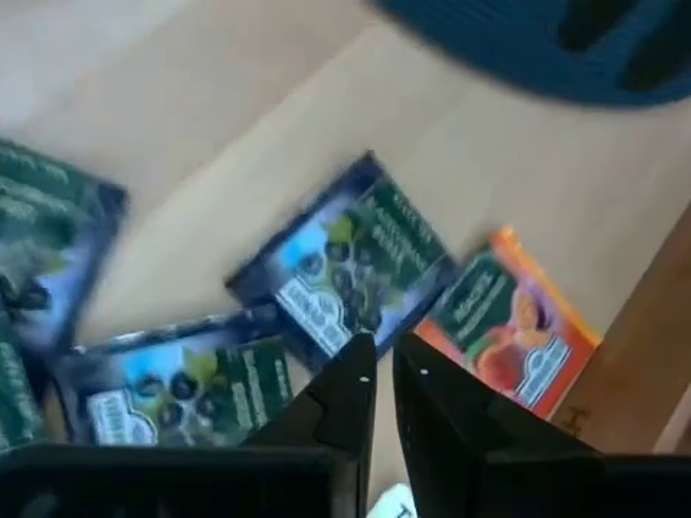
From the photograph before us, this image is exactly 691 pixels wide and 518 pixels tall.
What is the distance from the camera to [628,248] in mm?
233

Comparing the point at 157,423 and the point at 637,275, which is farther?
the point at 637,275

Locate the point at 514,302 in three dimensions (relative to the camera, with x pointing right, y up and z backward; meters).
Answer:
(0.074, -0.019, -0.207)

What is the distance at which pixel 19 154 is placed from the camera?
0.149 metres

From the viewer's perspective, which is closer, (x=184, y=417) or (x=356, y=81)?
(x=184, y=417)

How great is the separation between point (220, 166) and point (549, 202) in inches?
5.85

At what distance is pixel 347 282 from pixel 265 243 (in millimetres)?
35

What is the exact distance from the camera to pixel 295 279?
177 mm

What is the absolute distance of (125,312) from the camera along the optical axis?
0.159 m

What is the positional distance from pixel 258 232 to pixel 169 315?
0.044 meters

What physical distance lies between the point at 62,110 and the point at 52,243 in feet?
0.152

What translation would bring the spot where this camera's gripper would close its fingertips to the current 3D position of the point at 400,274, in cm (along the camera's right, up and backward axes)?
(1.5, 1.4, -8.2)

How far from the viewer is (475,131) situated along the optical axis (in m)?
0.208

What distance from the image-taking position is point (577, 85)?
22.6cm

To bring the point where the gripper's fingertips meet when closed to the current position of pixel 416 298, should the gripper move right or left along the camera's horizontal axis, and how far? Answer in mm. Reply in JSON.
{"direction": "right", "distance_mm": 22}

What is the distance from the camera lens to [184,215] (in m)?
0.167

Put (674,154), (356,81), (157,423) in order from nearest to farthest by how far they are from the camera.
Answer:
(157,423), (356,81), (674,154)

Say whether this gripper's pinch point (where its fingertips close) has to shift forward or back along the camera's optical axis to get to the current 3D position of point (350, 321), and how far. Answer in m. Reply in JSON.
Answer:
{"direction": "forward", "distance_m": 0.074}

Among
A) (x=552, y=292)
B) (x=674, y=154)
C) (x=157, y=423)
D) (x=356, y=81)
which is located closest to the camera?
(x=157, y=423)

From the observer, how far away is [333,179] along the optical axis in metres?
0.186

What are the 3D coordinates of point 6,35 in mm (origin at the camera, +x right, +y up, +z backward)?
(-113, 75, -151)

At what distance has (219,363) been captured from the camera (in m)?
0.166

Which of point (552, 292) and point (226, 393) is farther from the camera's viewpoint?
point (552, 292)

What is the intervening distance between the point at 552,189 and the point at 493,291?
59 mm

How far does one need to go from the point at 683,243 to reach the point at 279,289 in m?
0.197

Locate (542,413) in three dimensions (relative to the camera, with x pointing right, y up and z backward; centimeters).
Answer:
(8.7, -6.9, -20.8)

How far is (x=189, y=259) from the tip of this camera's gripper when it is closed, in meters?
0.088
